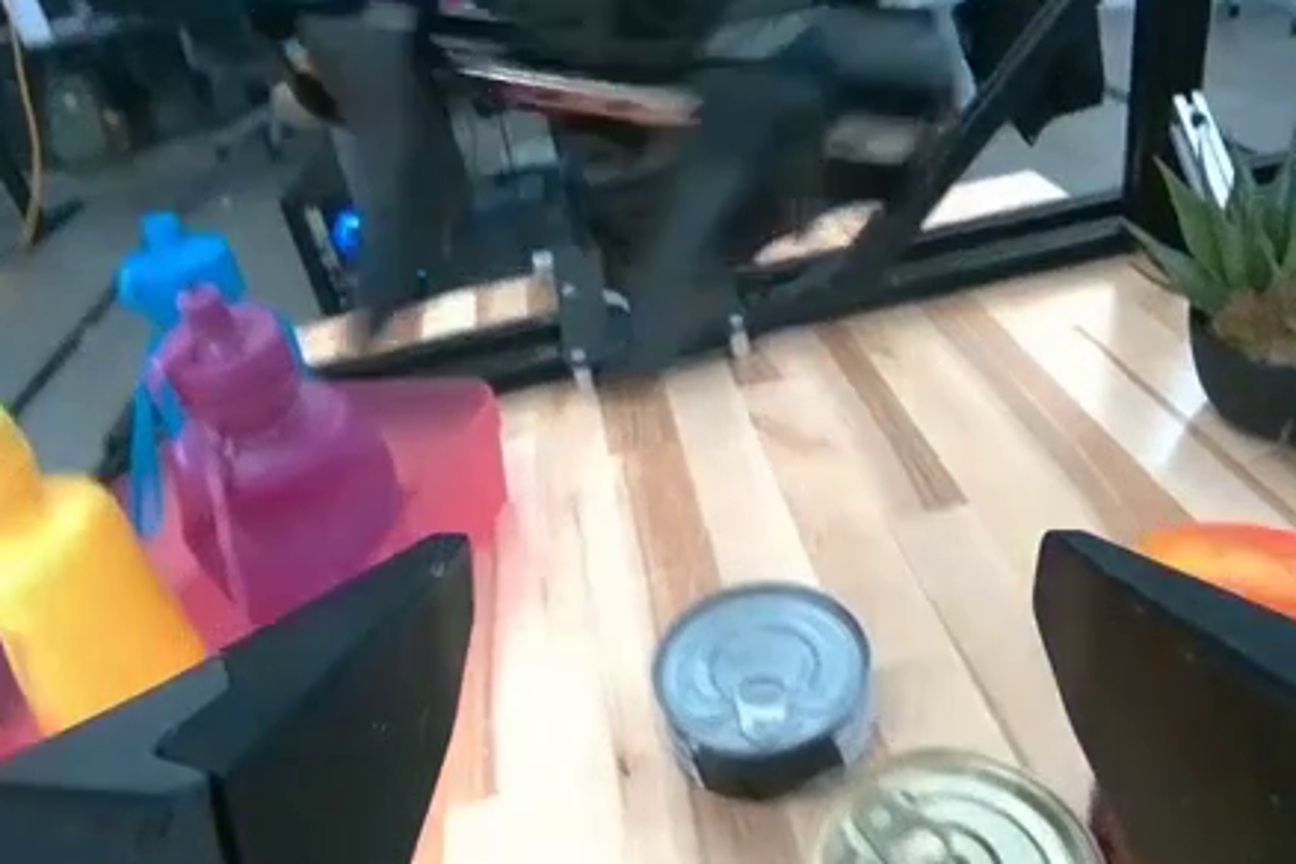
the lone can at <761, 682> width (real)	8 centimeters
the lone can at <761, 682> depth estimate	37 centimeters
